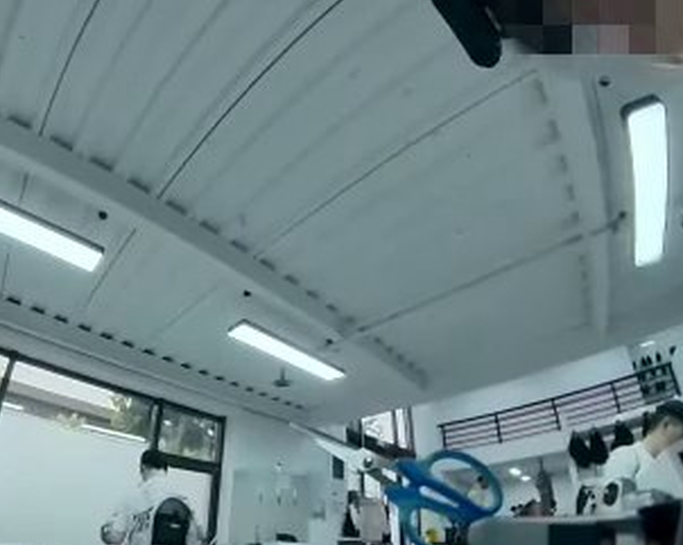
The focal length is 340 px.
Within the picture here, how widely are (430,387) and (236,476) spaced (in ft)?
8.044

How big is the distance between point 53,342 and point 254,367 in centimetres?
211.1

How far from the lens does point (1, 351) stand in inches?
80.20

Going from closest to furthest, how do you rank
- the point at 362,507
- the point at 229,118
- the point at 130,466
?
the point at 229,118 < the point at 130,466 < the point at 362,507

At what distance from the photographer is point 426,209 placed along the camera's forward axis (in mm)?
2063

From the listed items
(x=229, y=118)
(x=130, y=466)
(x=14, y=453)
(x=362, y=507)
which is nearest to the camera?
(x=229, y=118)

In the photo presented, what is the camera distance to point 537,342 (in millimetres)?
3419

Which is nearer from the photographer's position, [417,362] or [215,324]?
[215,324]

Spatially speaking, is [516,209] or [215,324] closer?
[516,209]

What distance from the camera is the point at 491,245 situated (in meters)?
2.325

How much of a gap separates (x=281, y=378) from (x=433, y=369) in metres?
1.750

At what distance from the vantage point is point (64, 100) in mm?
1228

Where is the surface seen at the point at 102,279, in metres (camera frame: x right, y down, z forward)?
(-1.732, -0.034, 2.138)

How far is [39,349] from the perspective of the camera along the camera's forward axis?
230.9 centimetres

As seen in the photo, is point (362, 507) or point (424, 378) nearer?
point (424, 378)

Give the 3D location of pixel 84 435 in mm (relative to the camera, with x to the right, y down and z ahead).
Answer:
(-2403, 1467, 2342)

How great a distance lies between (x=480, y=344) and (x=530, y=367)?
24.83 inches

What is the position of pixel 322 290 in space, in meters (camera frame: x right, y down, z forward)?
(-0.137, 0.130, 2.558)

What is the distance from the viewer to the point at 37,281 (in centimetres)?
200.4

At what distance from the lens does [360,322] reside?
2.925m

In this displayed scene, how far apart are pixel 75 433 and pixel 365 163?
328.2 cm

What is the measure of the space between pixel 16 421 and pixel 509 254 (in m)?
4.193

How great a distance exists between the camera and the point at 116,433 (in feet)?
8.566
